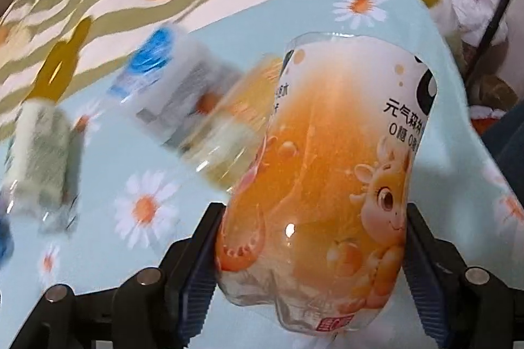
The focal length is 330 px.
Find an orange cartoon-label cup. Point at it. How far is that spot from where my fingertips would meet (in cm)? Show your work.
Where the fingertips would meet: at (311, 218), depth ≈ 12.9 cm
Orange cartoon-label cup: at (310, 240), depth ≈ 8.1 cm
Forward = object depth - fingertip depth = 8.1 - 12.9 = -4.8 cm
Right of the fingertips ≈ -0.1 cm
Down from the fingertips ≈ -0.8 cm
Straight-line distance = √(forward² + right² + down²) = √((-4.8)² + (-0.1)² + (-0.8)²) = 4.9 cm
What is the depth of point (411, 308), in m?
0.168
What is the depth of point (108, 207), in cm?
23.2
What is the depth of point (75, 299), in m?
0.061
